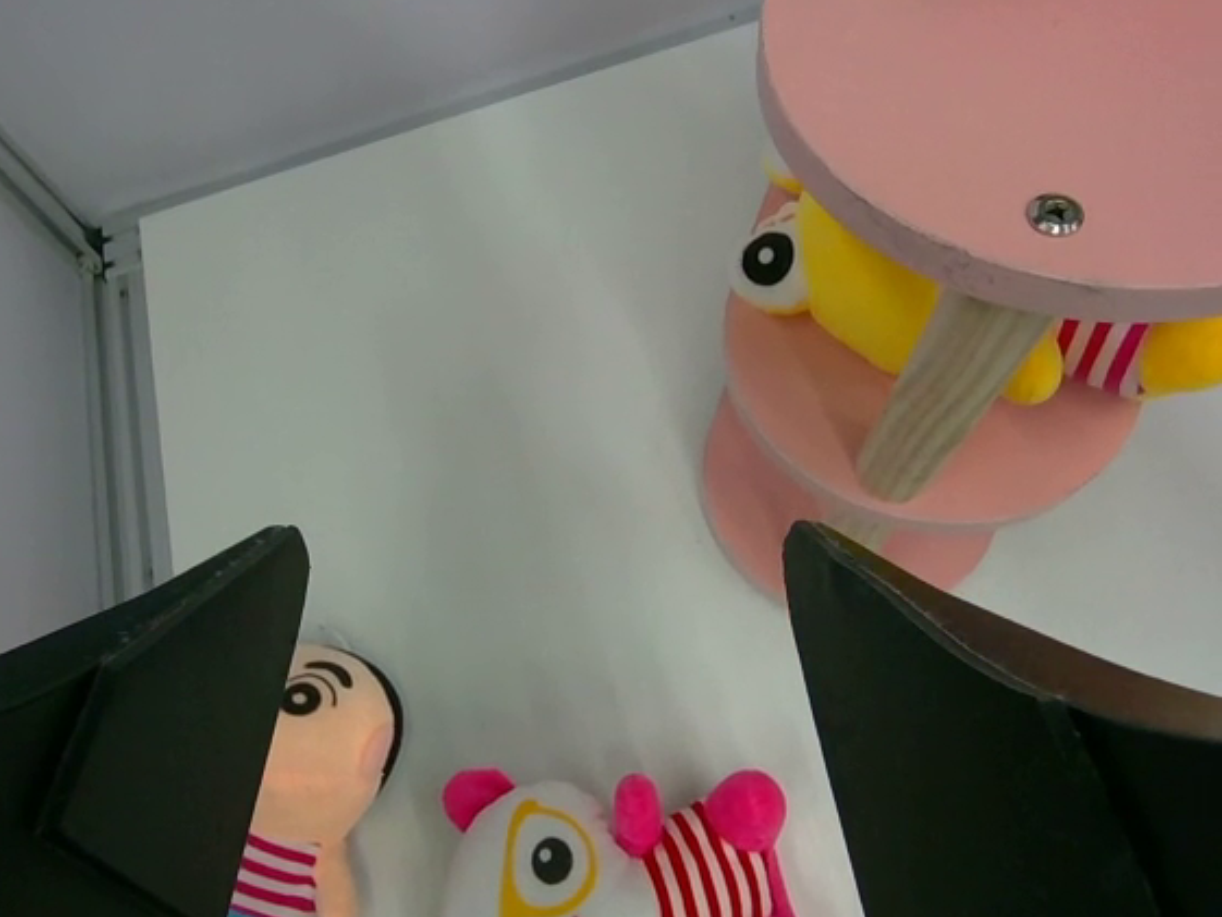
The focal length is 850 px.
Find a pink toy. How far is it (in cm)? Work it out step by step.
Location: (552, 881)
Endpoints: (454, 863), (776, 863)
Span in the image = 776 - 454 = 322 px
Actual span: about 16.3 cm
Distance from the camera = focal length * actual span / span in the image = 850 * 16.3 / 322 = 43.0 cm
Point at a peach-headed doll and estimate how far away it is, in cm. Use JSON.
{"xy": [338, 730], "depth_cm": 44.8}
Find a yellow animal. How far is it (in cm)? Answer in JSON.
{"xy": [802, 262], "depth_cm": 35.1}
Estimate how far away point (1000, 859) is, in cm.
7.8
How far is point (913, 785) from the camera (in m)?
0.097
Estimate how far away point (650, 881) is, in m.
0.411
